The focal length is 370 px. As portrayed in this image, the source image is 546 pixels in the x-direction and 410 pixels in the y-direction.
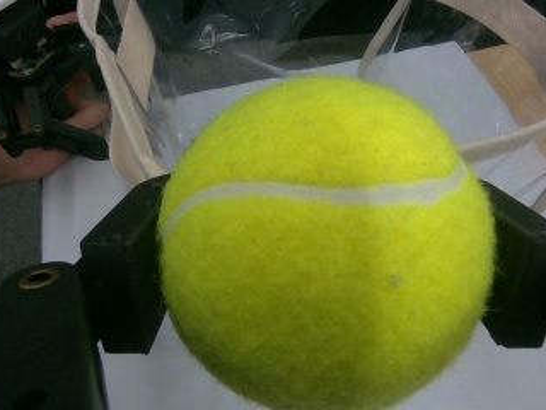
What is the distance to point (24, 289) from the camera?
6.8 cm

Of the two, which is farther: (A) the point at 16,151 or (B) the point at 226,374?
(A) the point at 16,151

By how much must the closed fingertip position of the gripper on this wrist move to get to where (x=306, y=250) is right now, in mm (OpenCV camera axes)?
(-7, 1, -54)

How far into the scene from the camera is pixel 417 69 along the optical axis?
1.447 feet

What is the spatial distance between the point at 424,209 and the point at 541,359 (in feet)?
1.03

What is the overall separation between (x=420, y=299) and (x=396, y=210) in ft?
0.05

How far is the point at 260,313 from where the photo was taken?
0.06m

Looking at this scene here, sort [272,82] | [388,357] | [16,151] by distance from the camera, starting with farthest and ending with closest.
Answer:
[272,82]
[16,151]
[388,357]

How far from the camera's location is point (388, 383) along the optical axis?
0.203 feet

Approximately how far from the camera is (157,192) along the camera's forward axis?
0.09 metres

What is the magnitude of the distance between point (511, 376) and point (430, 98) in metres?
0.29

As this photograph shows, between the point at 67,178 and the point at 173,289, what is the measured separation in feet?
1.19

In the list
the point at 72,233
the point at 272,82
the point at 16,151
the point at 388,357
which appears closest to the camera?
the point at 388,357

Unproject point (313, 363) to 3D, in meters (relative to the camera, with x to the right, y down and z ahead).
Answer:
(0.007, 0.026, 0.061)

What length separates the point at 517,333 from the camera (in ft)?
0.26

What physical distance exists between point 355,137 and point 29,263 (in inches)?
50.14

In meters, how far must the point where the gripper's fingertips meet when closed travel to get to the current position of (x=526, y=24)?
0.25

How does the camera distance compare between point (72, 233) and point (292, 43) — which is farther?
point (292, 43)

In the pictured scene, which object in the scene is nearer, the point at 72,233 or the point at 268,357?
the point at 268,357

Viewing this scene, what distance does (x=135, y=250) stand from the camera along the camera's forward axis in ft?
0.24

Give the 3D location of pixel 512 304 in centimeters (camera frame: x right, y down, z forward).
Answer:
(5.0, 2.1, 7.6)

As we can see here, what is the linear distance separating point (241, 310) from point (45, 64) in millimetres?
326

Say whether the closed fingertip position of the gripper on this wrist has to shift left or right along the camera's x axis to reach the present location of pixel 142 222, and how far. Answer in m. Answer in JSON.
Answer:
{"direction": "left", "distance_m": 0.039}

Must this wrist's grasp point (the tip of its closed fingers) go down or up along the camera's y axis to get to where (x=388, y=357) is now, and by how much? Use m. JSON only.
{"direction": "down", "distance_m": 0.019}

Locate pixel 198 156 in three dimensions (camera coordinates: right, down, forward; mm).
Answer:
(-14, -9, 71)

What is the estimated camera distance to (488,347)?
290 millimetres

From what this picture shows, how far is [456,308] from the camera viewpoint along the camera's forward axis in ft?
0.21
